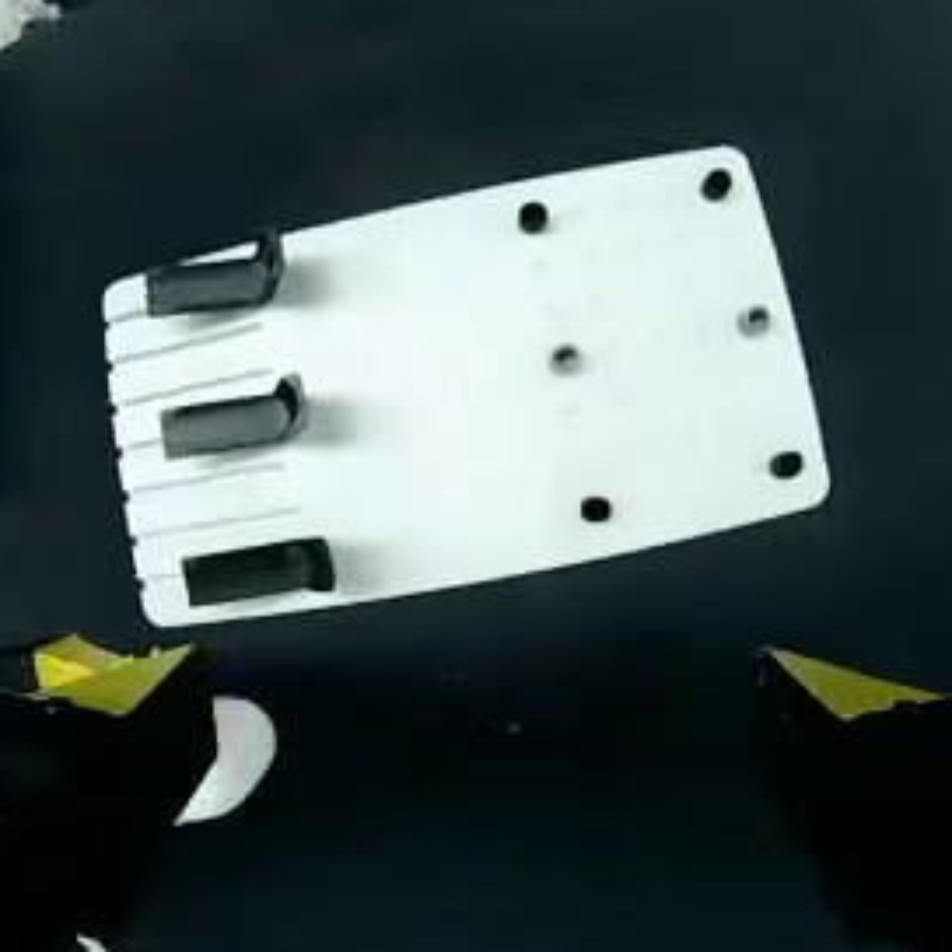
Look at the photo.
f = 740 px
Would you mind estimating how wide the flat white board at (439, 460) is? Roughly is fine. -> 158 mm
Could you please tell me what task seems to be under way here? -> A gripper seems to be positioned to pick up or handle an item lying on a dark surface.
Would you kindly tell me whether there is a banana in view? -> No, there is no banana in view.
How far away does the flat white board at (439, 460) sit from the point where this was shot? Roughly is fine. -> 294 mm
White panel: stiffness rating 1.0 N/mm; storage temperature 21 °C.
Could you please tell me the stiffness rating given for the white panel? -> The stiffness rating given is 1.0 N/mm.
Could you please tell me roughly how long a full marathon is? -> About 42.2 kilometres.
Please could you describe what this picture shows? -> A white board with three dark upright clips at one end and six small pegs or holes at the other lies on a dark surface, with yellow-tipped gripper fingers near the bottom.
